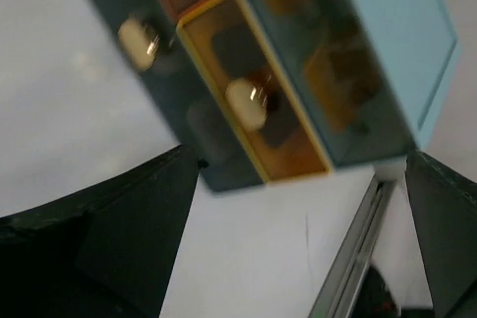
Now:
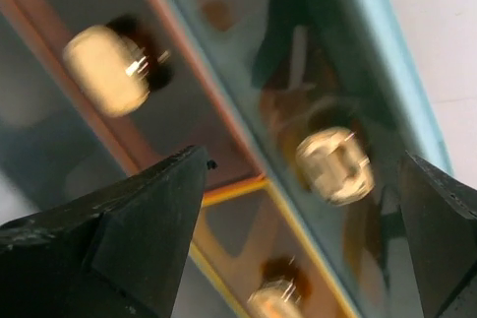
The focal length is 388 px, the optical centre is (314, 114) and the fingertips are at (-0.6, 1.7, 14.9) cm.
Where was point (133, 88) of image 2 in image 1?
out of view
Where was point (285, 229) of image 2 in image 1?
[249, 33]
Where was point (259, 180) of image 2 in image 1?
out of view
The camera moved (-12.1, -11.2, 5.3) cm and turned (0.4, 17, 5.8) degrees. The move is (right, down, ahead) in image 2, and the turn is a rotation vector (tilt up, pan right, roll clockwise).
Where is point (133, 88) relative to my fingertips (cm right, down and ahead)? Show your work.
Same point in image 1: out of view, so can't triangulate
Depth ≈ 16.7 cm
Right of the camera = (x - centre x) * depth / focal length = (133 - 314) * 16.7 / 388 = -7.8 cm
Down from the camera = (y - centre y) * depth / focal length = (88 - 114) * 16.7 / 388 = -1.1 cm
Offset = (right, down, depth) - fingertips = (-7.8, -1.1, 16.7) - (-0.6, 1.7, 14.9) = (-7.2, -2.8, 1.8) cm
Would the fingertips close on that exact spot? no
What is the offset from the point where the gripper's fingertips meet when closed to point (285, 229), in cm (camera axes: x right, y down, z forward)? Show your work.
Same point in image 1: (249, 33)
Lens distortion: small
Corrected for the turn = (249, 33) rotated by (-0.4, -17, -5.8) degrees = (112, 41)
Parallax in y = 41 - 229 = -188 px
Pixels from centre = 41 - 114 = -73 px
Depth = (focal length * move down - pixels from centre * move ahead) / parallax = (388 * (-11.2) - (-73) * 5.3) / (-188) = (-4345.6 - (-386.9)) / (-188) = -3958.7 / (-188) = 21.1 cm
Right of the camera = (x - centre x) * depth / focal length = (285 - 314) * 21.1 / 388 = -1.6 cm
Down from the camera = (y - centre y) * depth / focal length = (229 - 114) * 21.1 / 388 = 6.3 cm
Offset = (right, down, depth) - fingertips = (-1.6, 6.3, 21.1) - (-0.6, 1.7, 14.9) = (-1.0, 4.6, 6.2) cm
Would the fingertips close on that exact spot? no
